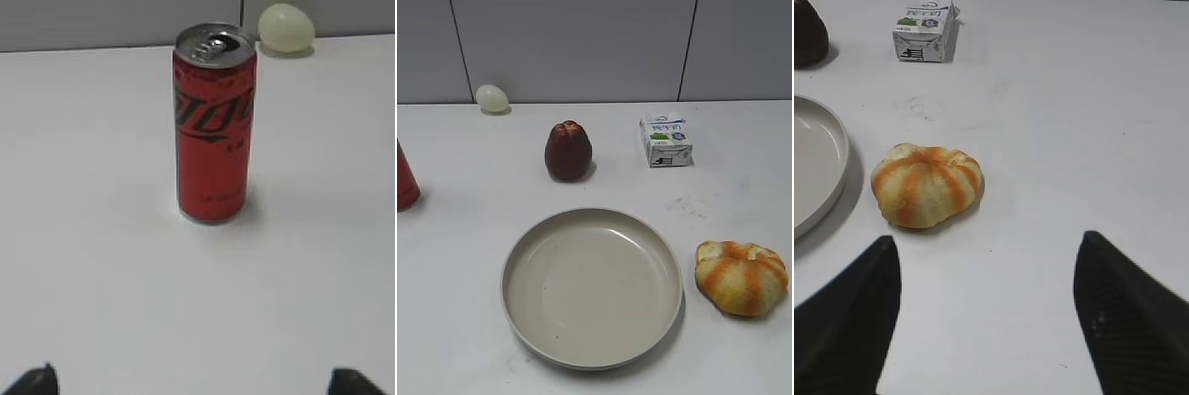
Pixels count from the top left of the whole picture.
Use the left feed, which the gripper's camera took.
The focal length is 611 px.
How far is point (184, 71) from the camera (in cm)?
38.0
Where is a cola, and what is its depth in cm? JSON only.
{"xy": [217, 123], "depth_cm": 39.9}
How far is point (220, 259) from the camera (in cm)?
44.4
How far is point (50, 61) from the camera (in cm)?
63.8
